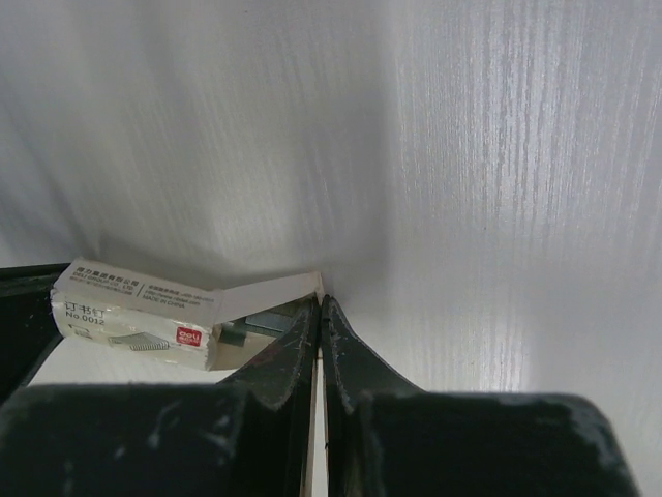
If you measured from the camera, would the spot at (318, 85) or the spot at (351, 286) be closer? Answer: The spot at (318, 85)
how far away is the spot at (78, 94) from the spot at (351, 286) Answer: 109 mm
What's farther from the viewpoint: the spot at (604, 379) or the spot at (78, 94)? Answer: The spot at (604, 379)
